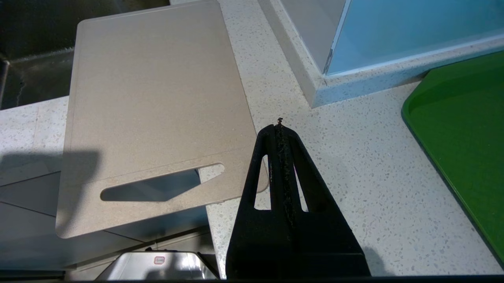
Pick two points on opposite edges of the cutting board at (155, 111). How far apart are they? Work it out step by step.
True size ≈ 26.3 cm
Opposite edges: (66, 131), (244, 93)
Size in the image = √((244 - 66)² + (131 - 93)²) = 182 px
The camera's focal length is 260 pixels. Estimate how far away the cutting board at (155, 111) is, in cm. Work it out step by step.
Distance from the camera = focal length · true size / size in the image = 260 · 26.3 / 182 = 37.6 cm
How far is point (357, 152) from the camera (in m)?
0.339
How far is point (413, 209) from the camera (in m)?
0.303
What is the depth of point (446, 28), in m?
0.320
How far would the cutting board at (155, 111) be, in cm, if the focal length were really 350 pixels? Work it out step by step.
Distance from the camera = focal length · true size / size in the image = 350 · 26.3 / 182 = 50.6 cm
